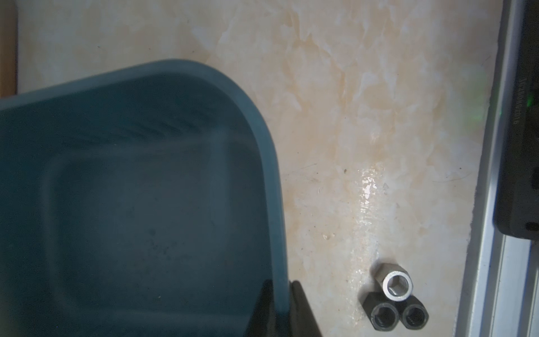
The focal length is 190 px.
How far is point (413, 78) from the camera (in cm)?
15.7
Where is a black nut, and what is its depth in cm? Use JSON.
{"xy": [379, 307], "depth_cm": 15.3}
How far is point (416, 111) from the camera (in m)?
0.158
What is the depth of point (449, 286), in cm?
16.1
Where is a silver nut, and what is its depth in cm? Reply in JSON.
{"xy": [392, 276], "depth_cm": 15.5}
